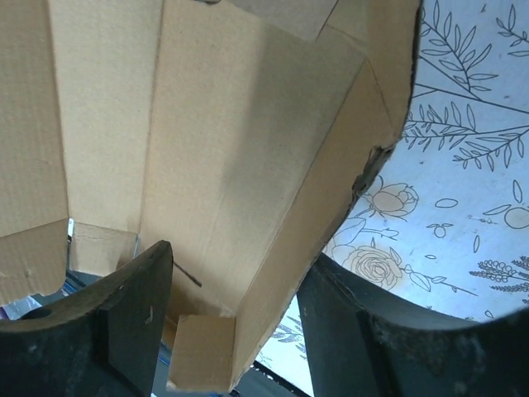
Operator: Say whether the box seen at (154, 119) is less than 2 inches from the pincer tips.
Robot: nope
